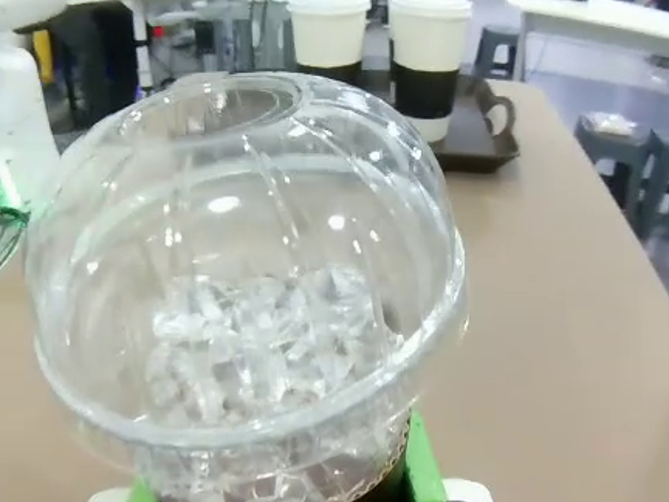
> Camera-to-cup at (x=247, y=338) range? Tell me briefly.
It's 9.0 cm away.
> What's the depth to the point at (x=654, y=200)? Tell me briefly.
The depth is 203.5 cm.
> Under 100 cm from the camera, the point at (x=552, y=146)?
Yes.
